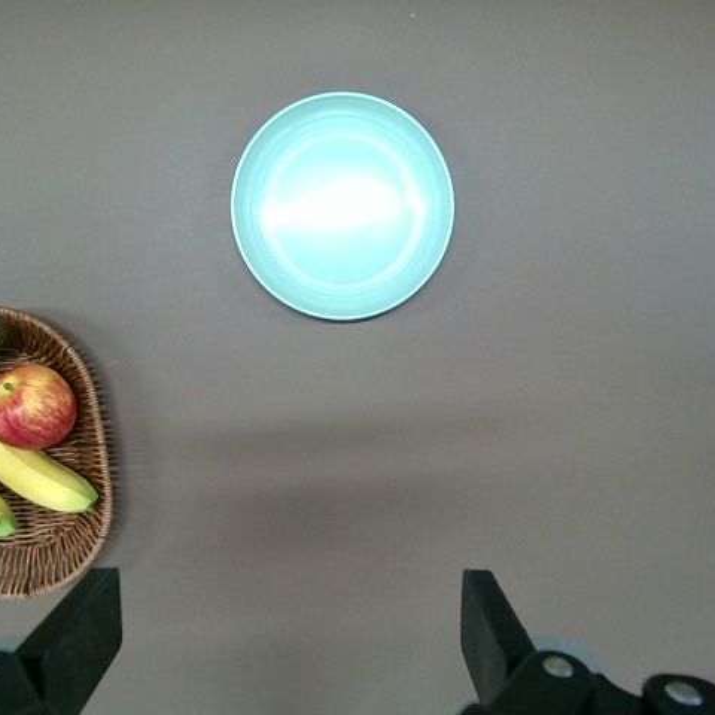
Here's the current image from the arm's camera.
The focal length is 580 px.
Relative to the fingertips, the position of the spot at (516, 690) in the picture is lower.
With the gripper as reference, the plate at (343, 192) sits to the right.
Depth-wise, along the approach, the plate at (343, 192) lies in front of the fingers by 0.38 m.
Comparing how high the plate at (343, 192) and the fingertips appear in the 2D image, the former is higher.
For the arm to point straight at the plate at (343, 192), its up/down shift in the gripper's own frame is 0.19 m up.
